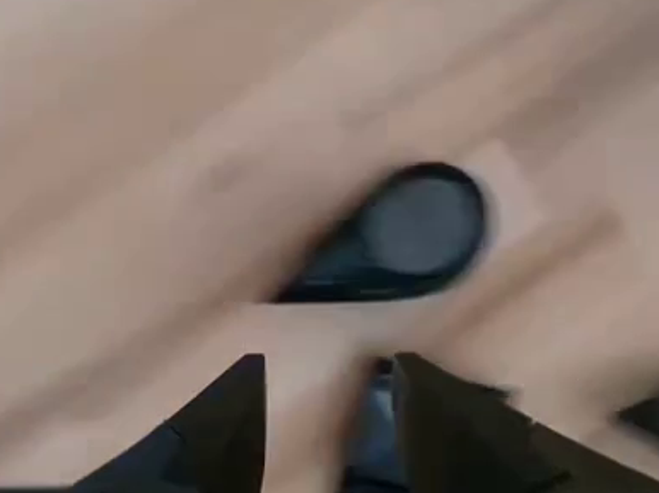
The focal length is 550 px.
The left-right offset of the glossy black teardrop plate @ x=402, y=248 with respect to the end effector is 1.4 inches right.
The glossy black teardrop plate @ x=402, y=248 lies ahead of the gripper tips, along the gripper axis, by 4.3 inches.
